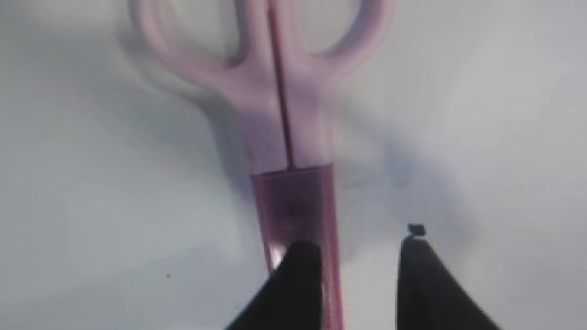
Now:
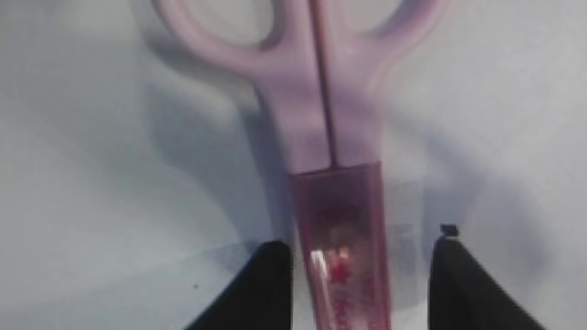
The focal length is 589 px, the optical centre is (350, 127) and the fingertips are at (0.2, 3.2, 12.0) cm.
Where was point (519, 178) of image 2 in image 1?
[452, 169]
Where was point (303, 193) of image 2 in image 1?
[263, 191]
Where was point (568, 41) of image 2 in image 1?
[496, 55]
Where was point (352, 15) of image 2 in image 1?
[307, 37]
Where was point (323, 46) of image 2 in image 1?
[281, 64]
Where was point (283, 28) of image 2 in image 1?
[247, 48]
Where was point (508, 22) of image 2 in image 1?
[442, 42]
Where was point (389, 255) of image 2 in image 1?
[339, 241]
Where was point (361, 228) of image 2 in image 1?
[315, 221]
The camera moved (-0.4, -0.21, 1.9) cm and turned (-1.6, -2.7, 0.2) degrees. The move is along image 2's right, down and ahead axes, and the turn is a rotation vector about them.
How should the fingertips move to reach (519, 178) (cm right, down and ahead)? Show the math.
In image 1: (452, 169)
Lens distortion: small
With the camera's turn undone = (452, 169) rotated by (1.6, 2.7, -0.2) degrees = (481, 152)
Parallax in x = 481 - 519 = -38 px
Pixels from centre = 481 - 350 = 131 px
Depth = (focal length * move right - pixels from centre * move ahead) / parallax = (589 * (-0.4) - 131 * 1.9) / (-38) = (-235.6 - 248.9) / (-38) = -484.5 / (-38) = 12.8 cm
Right of the camera = (x - centre x) * depth / focal length = (519 - 350) * 12.8 / 589 = 3.7 cm
Down from the camera = (y - centre y) * depth / focal length = (178 - 127) * 12.8 / 589 = 1.1 cm
Offset = (right, down, depth) - fingertips = (3.7, 1.1, 12.8) - (0.2, 3.2, 12.0) = (3.5, -2.1, 0.8) cm
Between the fingers? maybe
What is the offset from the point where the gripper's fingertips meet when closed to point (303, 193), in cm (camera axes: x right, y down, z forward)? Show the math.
In image 1: (263, 191)
Lens distortion: small
With the camera's turn undone = (263, 191) rotated by (1.6, 2.7, -0.2) degrees = (292, 174)
Parallax in y = 174 - 193 = -19 px
Pixels from centre = 174 - 127 = 47 px
Depth = (focal length * move down - pixels from centre * move ahead) / parallax = (589 * (-0.21) - 47 * 1.9) / (-19) = (-123.69 - 89.3) / (-19) = -212.99 / (-19) = 11.2 cm
Right of the camera = (x - centre x) * depth / focal length = (303 - 350) * 11.2 / 589 = -0.9 cm
Down from the camera = (y - centre y) * depth / focal length = (193 - 127) * 11.2 / 589 = 1.3 cm
Offset = (right, down, depth) - fingertips = (-0.9, 1.3, 11.2) - (0.2, 3.2, 12.0) = (-1.1, -1.9, -0.8) cm
Between the fingers? no
